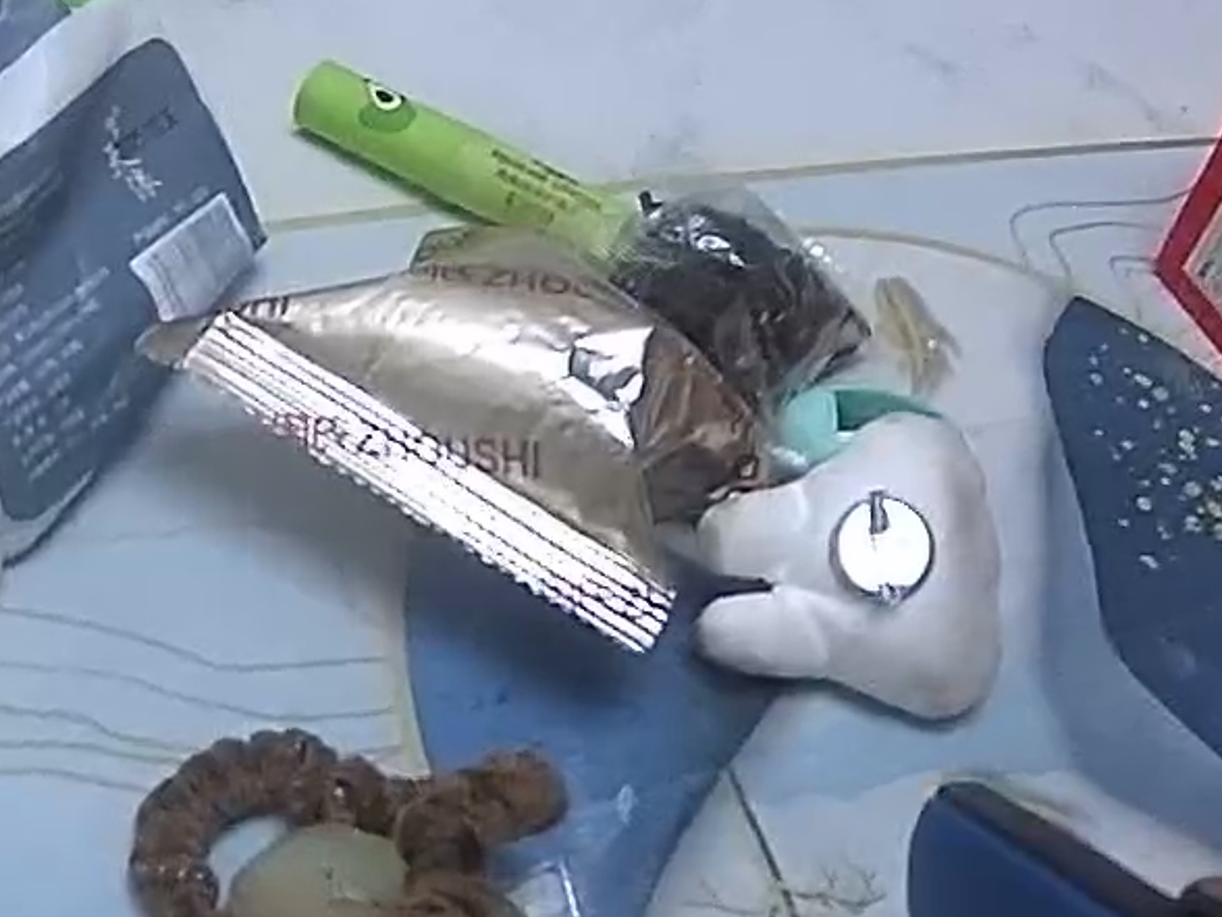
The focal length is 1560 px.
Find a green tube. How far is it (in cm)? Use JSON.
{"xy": [458, 150], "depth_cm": 33.6}
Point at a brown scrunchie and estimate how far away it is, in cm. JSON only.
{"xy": [323, 899], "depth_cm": 19.4}
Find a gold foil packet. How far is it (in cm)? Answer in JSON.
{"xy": [479, 431], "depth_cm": 25.2}
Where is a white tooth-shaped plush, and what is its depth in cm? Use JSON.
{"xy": [863, 566], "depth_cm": 26.0}
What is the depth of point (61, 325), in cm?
26.4
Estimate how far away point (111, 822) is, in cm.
23.3
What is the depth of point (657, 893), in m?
0.240
